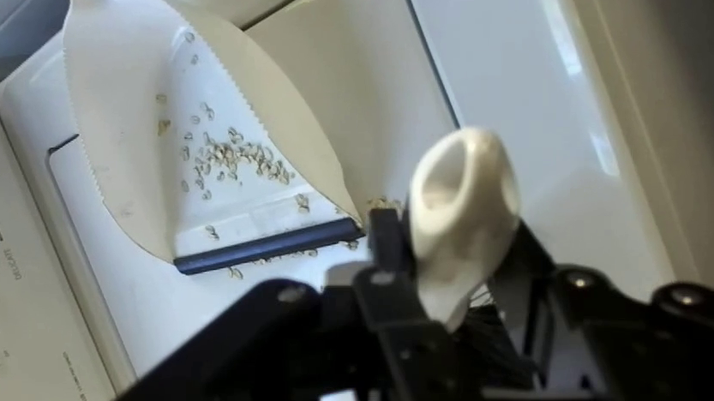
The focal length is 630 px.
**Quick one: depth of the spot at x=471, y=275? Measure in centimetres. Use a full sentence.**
The spot at x=471, y=275 appears at a camera distance of 15.7 centimetres.

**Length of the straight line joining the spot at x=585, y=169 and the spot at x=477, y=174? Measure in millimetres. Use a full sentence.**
The direct distance between the spot at x=585, y=169 and the spot at x=477, y=174 works out to 207 millimetres.

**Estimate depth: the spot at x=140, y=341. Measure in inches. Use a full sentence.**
The depth of the spot at x=140, y=341 is 24.0 inches.

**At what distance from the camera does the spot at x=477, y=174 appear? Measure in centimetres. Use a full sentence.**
Measured from the camera, the spot at x=477, y=174 is 14.5 centimetres away.

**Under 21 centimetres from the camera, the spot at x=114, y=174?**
No.

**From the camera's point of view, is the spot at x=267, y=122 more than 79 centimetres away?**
No.

